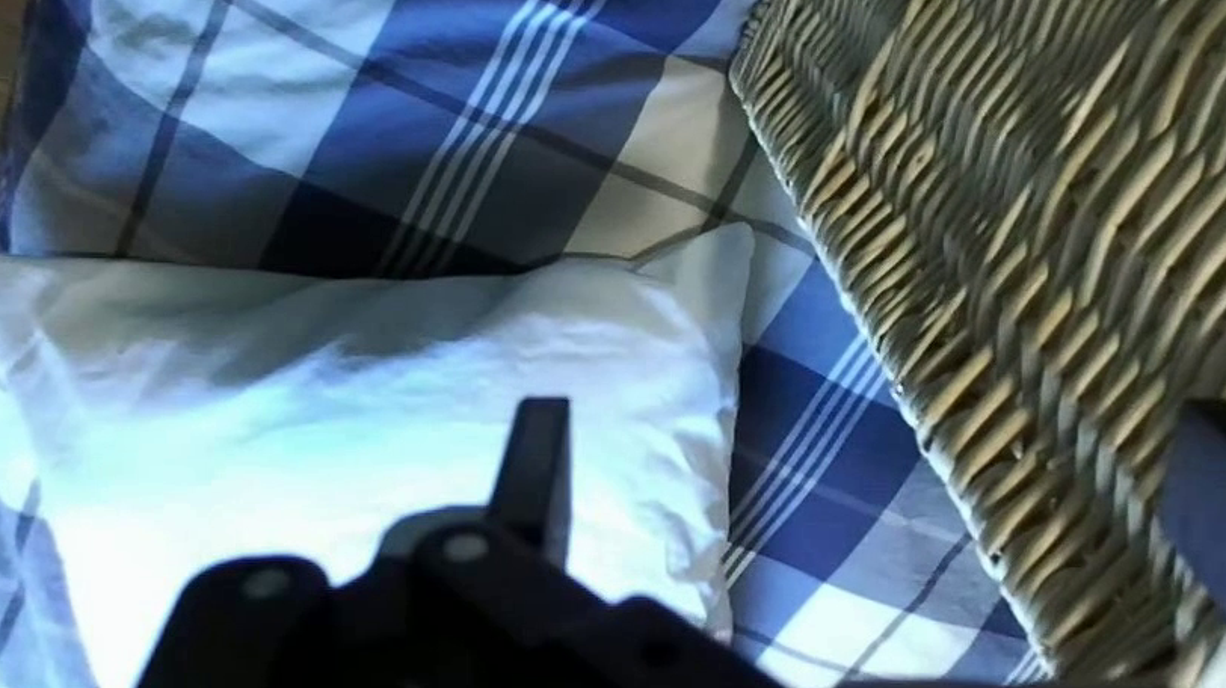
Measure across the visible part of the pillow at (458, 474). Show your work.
Real span: about 47.7 cm
Edge pixels: (2, 492), (727, 464)
Apparent span = sqrt((727 - 2)^2 + (492 - 464)^2) = 726 px
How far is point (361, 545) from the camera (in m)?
0.655
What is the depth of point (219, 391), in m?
0.611
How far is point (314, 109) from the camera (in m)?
0.612
